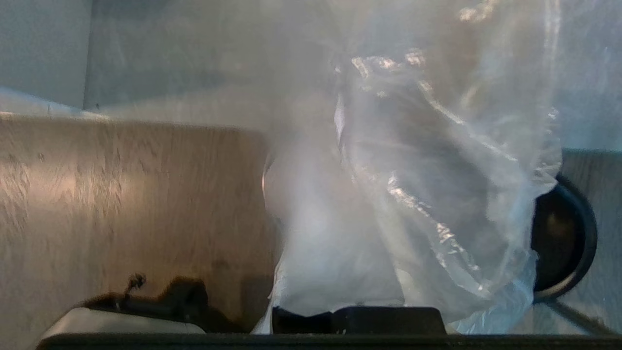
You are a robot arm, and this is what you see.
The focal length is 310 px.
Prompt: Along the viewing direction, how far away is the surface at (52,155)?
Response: Around 829 millimetres

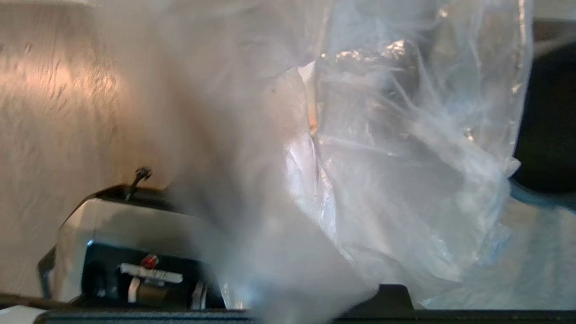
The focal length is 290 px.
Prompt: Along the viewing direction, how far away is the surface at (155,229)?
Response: Around 535 millimetres

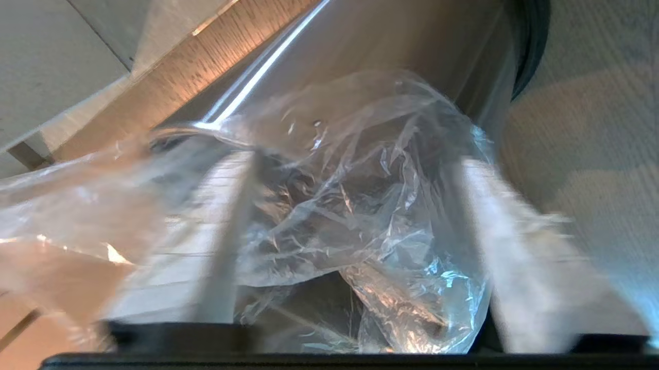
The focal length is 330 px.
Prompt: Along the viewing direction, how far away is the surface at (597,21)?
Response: Around 300 millimetres

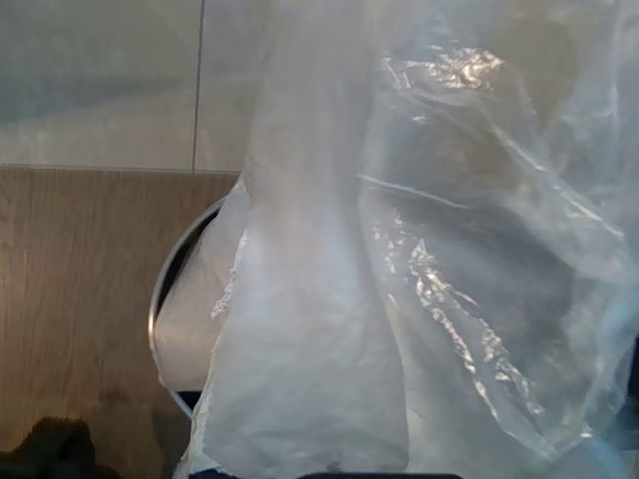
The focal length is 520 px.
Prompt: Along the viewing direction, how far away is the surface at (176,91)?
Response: Around 783 millimetres

